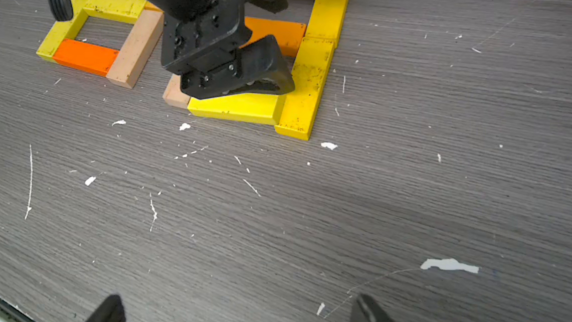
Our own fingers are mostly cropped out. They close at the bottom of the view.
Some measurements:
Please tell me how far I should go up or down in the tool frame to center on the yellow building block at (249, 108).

1.3 inches down.

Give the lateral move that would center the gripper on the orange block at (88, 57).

7.0 inches left.

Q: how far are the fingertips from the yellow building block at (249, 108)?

7.8 inches.

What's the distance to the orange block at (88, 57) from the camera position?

14.8 inches.

